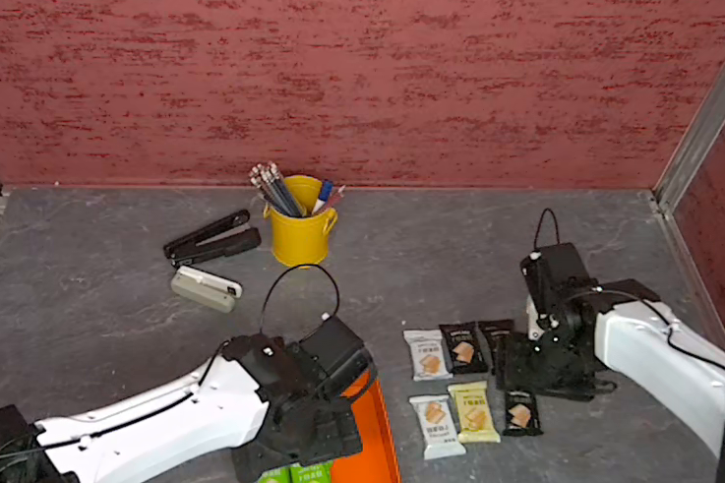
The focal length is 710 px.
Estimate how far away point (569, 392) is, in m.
0.821
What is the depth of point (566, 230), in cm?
118.8
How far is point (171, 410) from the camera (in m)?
0.529
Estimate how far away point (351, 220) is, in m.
1.207
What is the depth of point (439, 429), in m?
0.946
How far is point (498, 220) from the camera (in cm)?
120.8
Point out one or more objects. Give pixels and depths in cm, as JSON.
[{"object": "white cookie packet front", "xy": [435, 421], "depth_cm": 94.7}, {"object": "yellow pen cup", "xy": [300, 238], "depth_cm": 109.9}, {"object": "pens in cup", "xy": [266, 176], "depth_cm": 101.3}, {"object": "black stapler", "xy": [234, 232], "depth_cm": 114.2}]
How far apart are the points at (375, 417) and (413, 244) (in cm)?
32.5
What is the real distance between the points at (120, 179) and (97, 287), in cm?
24.4
